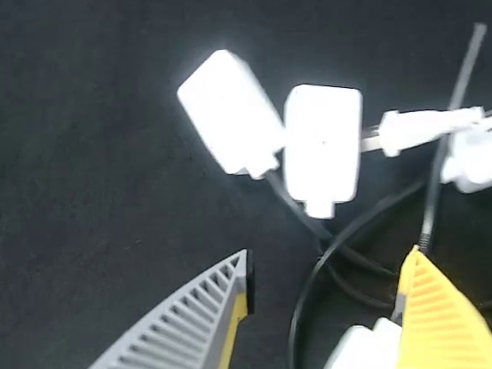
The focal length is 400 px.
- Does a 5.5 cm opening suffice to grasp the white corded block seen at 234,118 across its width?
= yep
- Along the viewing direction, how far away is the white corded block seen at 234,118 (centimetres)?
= 17.3
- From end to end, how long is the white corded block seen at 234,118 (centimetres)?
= 5.5
